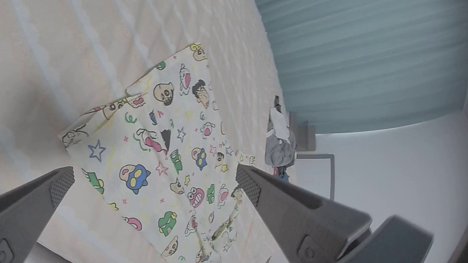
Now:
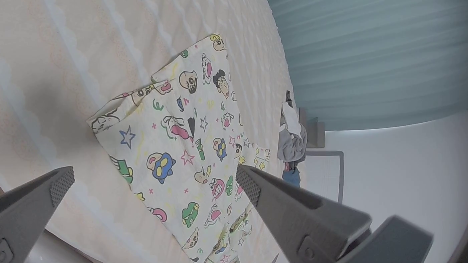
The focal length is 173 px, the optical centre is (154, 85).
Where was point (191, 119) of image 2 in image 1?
[166, 131]
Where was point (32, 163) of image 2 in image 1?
[8, 173]
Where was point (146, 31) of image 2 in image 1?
[121, 44]
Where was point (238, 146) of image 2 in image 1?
[220, 154]
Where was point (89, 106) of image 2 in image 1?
[60, 121]
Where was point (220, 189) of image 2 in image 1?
[199, 198]
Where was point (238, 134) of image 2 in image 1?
[220, 143]
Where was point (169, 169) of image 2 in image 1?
[143, 180]
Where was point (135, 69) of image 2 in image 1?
[108, 83]
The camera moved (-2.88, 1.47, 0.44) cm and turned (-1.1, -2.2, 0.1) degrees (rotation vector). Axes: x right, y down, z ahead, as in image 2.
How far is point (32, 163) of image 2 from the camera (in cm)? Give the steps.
In image 1: (8, 173)
Lens distortion: too large to triangulate
Depth by eye ~ 14.0 cm
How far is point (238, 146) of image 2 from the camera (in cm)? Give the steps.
In image 1: (220, 154)
Lens distortion: too large to triangulate
Depth by eye ~ 39.7 cm
